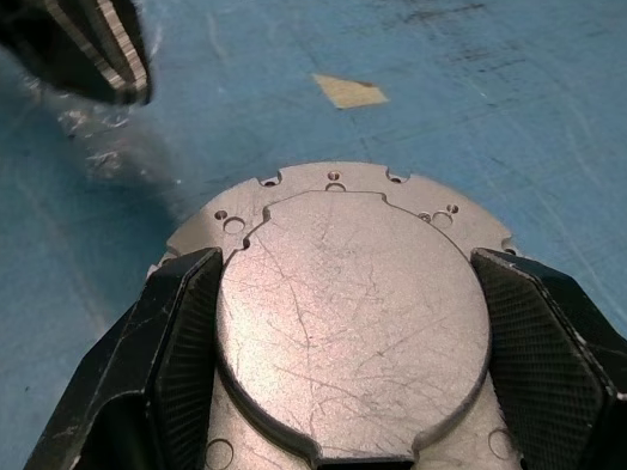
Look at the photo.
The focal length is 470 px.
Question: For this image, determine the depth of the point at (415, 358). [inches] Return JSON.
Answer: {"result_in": 3.3}

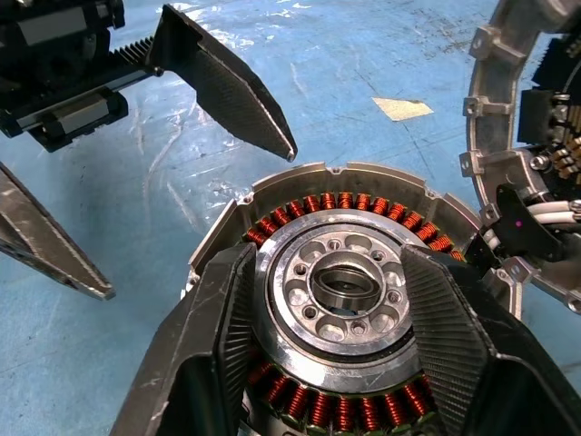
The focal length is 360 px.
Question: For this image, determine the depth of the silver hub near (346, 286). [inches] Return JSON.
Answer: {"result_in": 4.2}

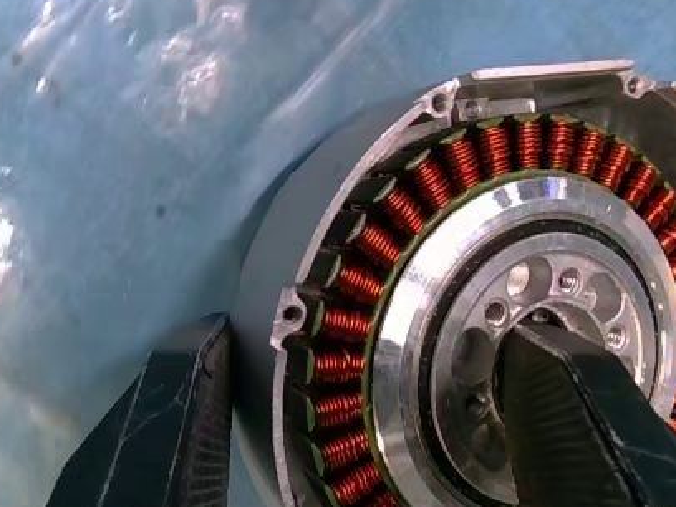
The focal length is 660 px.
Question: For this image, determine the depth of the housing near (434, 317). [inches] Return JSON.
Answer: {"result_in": 3.8}

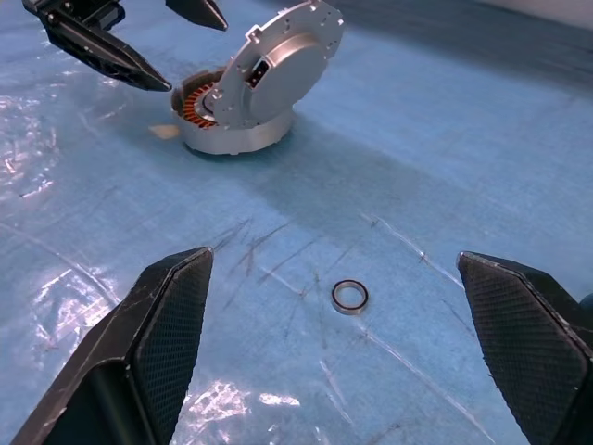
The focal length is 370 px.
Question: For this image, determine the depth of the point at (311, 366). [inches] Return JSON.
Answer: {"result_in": 6.7}

